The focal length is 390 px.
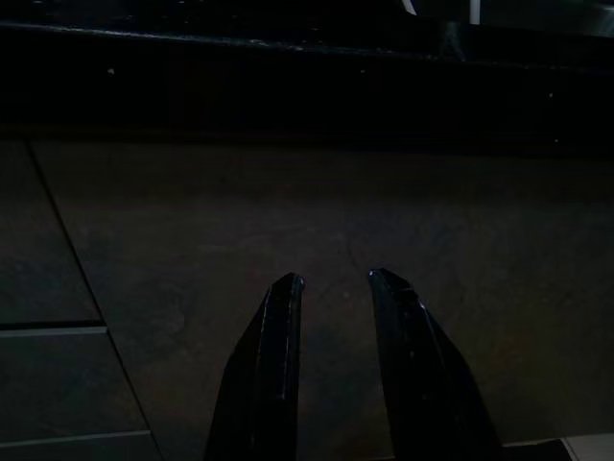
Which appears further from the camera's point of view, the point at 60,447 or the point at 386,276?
the point at 60,447

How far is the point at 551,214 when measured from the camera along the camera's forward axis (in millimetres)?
322

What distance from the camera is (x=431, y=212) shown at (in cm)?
30.1

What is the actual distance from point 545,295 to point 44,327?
0.491 metres

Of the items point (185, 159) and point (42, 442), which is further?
point (42, 442)

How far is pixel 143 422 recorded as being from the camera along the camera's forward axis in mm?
473

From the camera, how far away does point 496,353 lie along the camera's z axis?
18.39 inches

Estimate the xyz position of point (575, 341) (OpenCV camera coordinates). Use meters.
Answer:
(0.324, 0.148, 0.475)

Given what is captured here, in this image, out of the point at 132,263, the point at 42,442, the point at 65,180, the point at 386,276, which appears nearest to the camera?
the point at 386,276

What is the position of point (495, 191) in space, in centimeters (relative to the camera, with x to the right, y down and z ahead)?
(13.9, -2.5, 29.6)

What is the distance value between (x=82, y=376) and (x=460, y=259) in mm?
399

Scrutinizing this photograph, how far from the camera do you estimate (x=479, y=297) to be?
387mm

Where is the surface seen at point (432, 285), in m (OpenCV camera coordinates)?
(0.110, 0.058, 0.363)

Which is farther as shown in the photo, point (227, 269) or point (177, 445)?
point (177, 445)

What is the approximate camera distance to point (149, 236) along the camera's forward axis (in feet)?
0.925

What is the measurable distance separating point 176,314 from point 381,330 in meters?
0.291

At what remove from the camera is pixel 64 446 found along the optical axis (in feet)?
1.609

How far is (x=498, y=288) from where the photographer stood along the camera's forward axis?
38.2 centimetres

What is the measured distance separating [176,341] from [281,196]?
203 mm

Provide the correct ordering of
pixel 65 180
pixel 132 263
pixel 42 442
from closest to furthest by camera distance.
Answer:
pixel 65 180, pixel 132 263, pixel 42 442

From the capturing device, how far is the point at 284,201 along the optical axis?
0.902 feet

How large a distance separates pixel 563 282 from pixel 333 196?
27.9 centimetres

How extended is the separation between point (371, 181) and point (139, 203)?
162 mm
